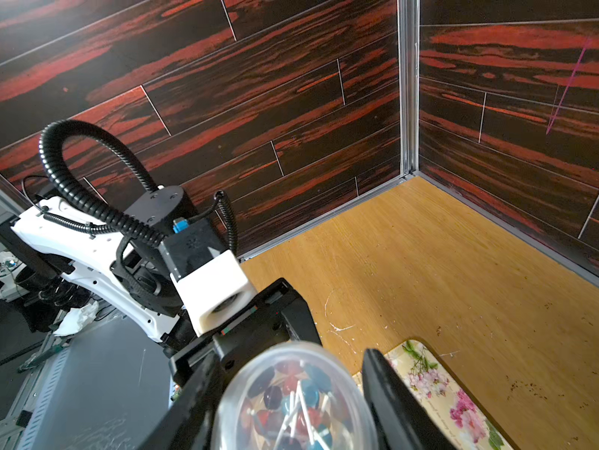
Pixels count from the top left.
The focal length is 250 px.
Input: Tell me the distance between the camera and the surface at (103,435). (Unit: mm)
Output: Roughly 515 mm.
Input: Is the camera closer to the surface at (350,161) than to the surface at (388,253)? (yes/no)
Output: No.
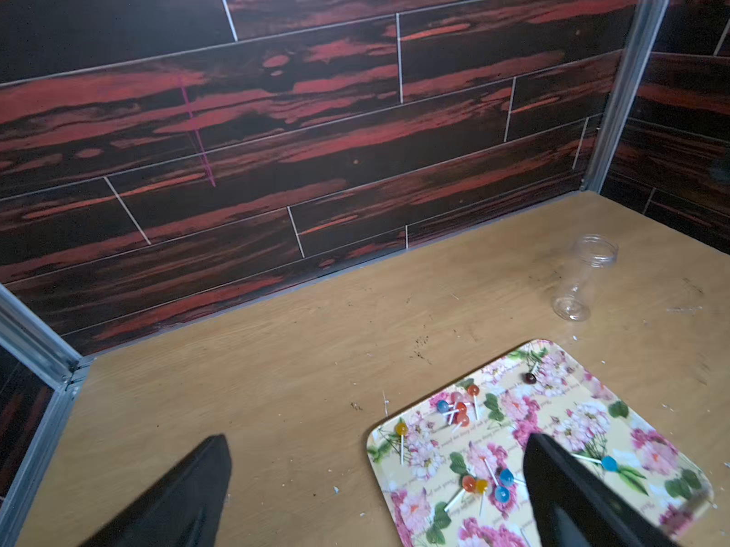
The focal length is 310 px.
Input: Tell me the distance between the camera and the candies seen at (456,409). (Unit: mm)
Output: Roughly 383 mm.
Input: Is the camera closer to the surface at (513,201) than to the surface at (329,147)? (yes/no)
Output: No.
